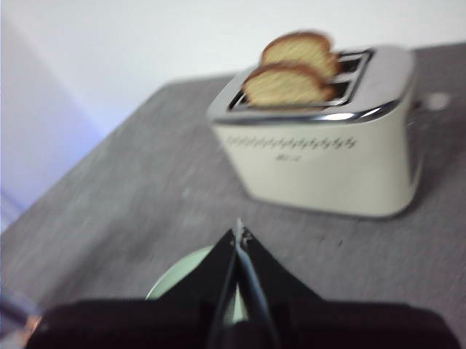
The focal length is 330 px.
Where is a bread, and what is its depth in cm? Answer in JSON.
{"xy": [275, 83], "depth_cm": 37.9}
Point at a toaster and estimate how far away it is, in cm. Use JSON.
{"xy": [340, 155], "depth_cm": 36.7}
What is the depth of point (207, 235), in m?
0.532
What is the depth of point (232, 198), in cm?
57.4
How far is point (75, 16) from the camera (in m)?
1.068
